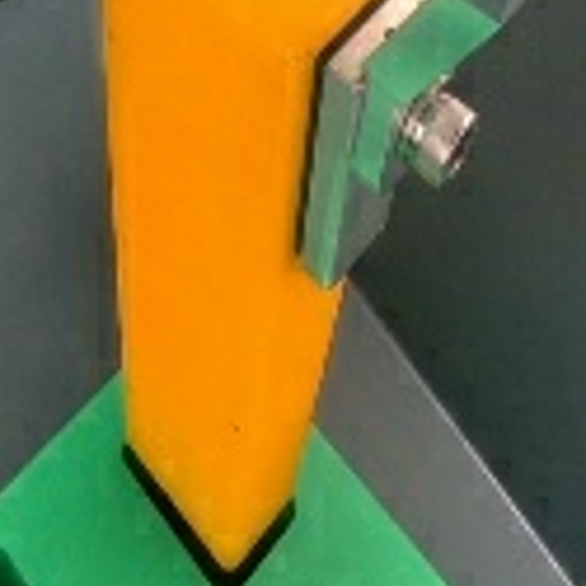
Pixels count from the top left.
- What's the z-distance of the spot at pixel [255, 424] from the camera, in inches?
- Somewhere near 6.9 inches.
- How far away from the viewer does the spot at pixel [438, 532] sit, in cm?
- About 30.3 centimetres.
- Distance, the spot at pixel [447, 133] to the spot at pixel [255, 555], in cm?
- ~16.2 centimetres
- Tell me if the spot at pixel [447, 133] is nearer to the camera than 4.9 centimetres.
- No
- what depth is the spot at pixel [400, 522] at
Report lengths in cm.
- Around 30.2 centimetres.
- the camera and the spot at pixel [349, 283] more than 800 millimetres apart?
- No
